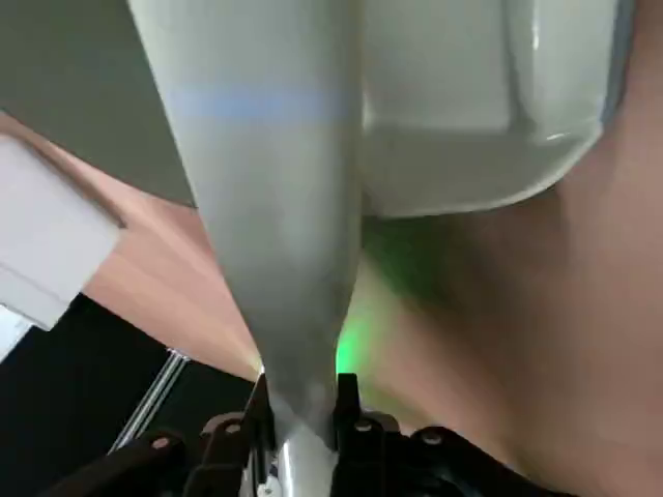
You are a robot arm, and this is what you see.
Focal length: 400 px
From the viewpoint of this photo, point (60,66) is 14 centimeters away.
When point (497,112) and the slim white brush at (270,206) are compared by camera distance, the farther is point (497,112).
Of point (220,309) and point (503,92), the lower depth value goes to point (503,92).
